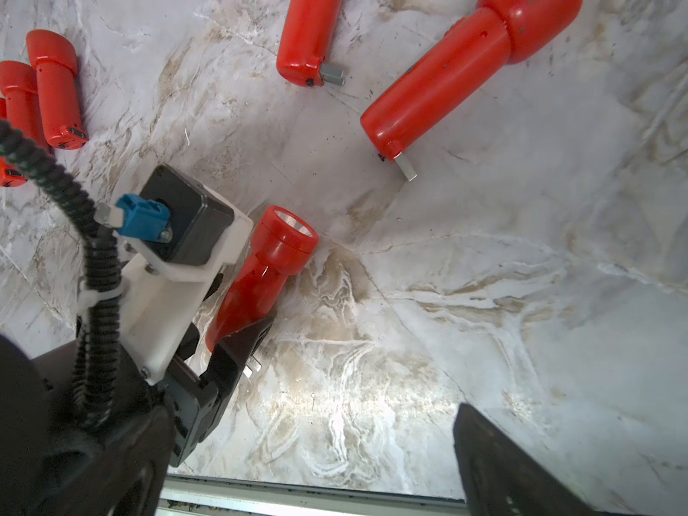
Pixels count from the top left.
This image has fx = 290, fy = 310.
the red flashlight at pixel (285, 241) horizontal side vs hand - left
the red flashlight at pixel (285, 241) forward offset from the fingertips along the approach axis - 12cm
fingers-to-red flashlight at pixel (285, 241) vertical offset, gripper frame - 1cm up
